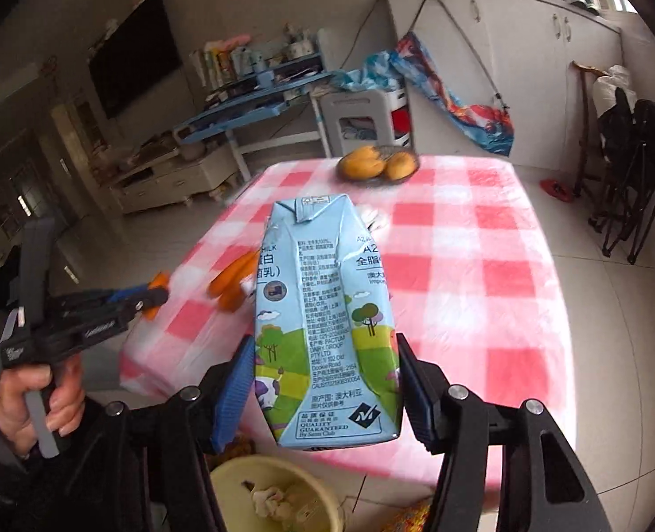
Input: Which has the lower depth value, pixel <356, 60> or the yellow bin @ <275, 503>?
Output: The yellow bin @ <275, 503>.
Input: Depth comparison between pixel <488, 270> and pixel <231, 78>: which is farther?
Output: Pixel <231, 78>.
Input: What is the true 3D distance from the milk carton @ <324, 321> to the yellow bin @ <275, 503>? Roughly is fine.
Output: 525 mm.
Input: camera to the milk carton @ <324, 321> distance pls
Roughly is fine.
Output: 112 mm.
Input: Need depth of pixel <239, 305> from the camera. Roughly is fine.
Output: 285 mm.
